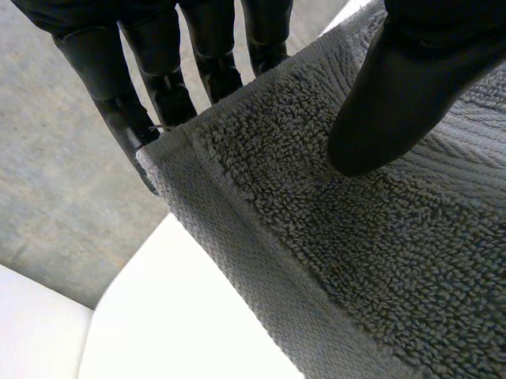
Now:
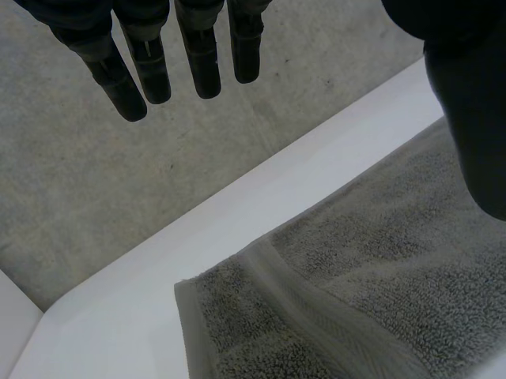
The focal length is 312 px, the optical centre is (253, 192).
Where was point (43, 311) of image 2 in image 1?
[92, 308]
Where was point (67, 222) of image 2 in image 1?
[81, 203]
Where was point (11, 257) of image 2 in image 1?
[33, 259]
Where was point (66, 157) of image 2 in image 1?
[47, 122]
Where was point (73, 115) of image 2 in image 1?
[34, 63]
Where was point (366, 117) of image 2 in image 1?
out of view
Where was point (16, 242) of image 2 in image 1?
[31, 241]
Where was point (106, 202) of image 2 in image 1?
[117, 166]
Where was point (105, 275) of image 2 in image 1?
[146, 252]
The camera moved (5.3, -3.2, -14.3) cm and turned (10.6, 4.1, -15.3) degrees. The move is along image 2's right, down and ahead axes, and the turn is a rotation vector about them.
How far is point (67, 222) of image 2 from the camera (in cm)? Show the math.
Same point in image 1: (81, 203)
Lens distortion: small
With the camera's turn undone = (81, 203) rotated by (-10.6, -4.1, 15.3) degrees = (44, 211)
Shift in x = 44 - 67 = -23 px
Pixels from centre = 44 - 253 = -209 px
Depth = (focal length * move right - pixels from centre * move ahead) / shift = (312 * 5.3 - (-209) * (-14.3)) / (-23) = (1653.6 - 2988.7) / (-23) = -1335.1 / (-23) = 58.0 cm
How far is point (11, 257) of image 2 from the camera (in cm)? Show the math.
Same point in image 1: (33, 259)
Lens distortion: small
With the camera's turn undone = (33, 259) rotated by (-10.6, -4.1, 15.3) degrees = (-32, 256)
Shift in x = -32 - 11 = -43 px
Pixels from centre = -32 - 253 = -285 px
Depth = (focal length * move right - pixels from centre * move ahead) / shift = (312 * 5.3 - (-285) * (-14.3)) / (-43) = (1653.6 - 4075.5) / (-43) = -2421.9 / (-43) = 56.3 cm
